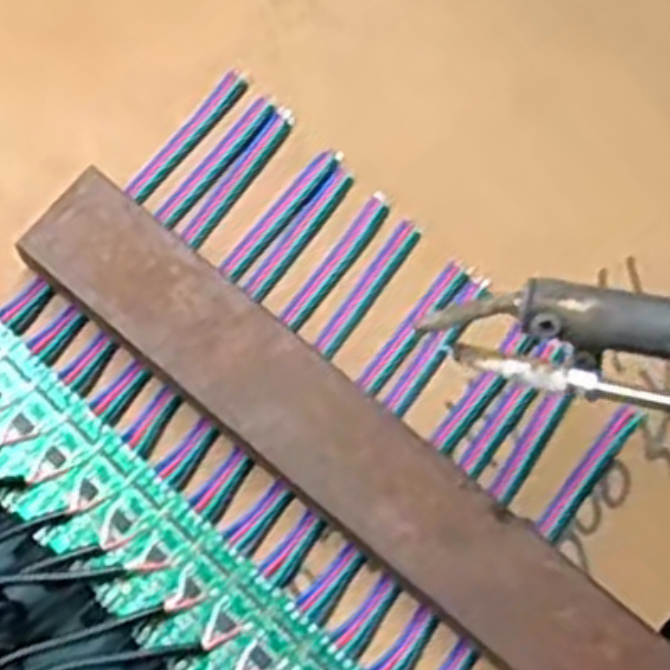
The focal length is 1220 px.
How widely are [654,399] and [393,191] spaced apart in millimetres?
99

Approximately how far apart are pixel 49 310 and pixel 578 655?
156mm

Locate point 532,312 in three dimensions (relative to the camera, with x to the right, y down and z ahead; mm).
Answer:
(41, -5, 264)

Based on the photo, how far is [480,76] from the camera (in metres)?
0.347

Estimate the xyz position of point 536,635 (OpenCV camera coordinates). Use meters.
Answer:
(0.046, 0.070, 0.297)

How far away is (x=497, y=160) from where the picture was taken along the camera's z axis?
0.343 metres

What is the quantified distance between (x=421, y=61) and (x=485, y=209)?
0.151 feet

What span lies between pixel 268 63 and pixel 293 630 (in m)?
0.154

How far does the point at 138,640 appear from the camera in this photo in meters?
0.305

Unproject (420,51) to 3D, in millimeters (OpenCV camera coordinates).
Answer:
(24, -81, 345)

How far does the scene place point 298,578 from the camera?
0.313 m

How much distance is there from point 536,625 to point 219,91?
0.533 feet

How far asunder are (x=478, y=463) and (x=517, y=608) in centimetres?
4.1

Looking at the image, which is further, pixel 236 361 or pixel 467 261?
pixel 467 261

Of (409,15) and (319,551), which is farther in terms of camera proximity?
(409,15)

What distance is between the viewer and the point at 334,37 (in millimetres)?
345

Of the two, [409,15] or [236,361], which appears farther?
[409,15]

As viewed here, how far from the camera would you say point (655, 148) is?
0.352 meters

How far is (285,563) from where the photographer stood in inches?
12.31

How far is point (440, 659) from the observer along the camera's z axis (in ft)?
1.019

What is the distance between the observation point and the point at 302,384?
306mm
